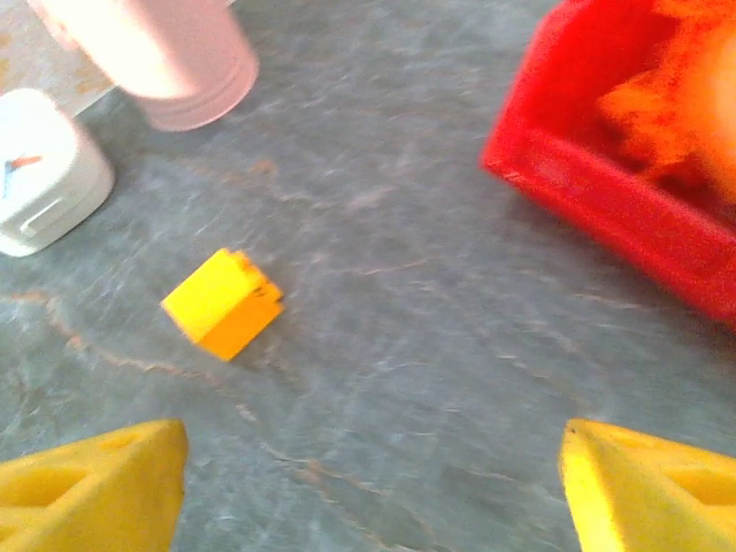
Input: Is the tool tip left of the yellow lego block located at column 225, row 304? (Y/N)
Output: N
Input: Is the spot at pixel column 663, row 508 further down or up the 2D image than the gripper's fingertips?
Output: down
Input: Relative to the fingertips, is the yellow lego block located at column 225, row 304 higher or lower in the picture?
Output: higher
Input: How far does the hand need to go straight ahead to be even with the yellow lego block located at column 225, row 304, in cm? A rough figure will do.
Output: roughly 11 cm
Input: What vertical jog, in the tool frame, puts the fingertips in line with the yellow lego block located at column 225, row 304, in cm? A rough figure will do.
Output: down 3 cm
